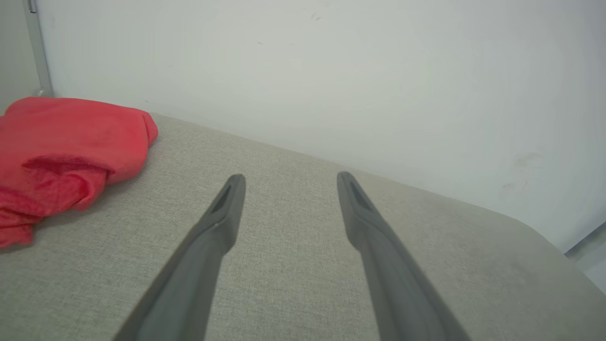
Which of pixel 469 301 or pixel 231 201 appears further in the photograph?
pixel 469 301

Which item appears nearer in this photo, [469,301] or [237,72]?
[469,301]

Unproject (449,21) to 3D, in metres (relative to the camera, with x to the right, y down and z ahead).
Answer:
(0.339, -0.330, 0.521)

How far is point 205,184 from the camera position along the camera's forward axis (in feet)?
1.01

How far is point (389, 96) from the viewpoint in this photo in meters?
0.61

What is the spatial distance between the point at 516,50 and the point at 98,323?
34.57 inches

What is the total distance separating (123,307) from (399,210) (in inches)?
15.31

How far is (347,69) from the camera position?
578 millimetres

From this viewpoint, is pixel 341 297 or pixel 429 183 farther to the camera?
pixel 429 183

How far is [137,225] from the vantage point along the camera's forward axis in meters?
0.23

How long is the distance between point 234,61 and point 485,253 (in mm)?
656

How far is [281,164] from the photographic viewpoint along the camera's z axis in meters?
0.42

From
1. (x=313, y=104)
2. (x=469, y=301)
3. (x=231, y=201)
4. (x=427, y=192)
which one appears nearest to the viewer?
(x=231, y=201)

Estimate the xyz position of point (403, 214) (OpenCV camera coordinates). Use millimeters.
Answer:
(174, 89, 398)

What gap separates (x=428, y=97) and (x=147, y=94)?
29.95 inches

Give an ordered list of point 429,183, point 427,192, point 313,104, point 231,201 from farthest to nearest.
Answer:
1. point 429,183
2. point 313,104
3. point 427,192
4. point 231,201

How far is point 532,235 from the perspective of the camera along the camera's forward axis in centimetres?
53.2

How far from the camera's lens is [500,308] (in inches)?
11.24

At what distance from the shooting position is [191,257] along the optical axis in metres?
0.07

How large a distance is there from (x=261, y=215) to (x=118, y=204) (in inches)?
6.15

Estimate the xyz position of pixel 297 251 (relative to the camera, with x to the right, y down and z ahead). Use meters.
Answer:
(-0.007, 0.101, 0.264)

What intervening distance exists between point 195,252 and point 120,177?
0.794 ft

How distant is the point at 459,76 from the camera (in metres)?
0.58
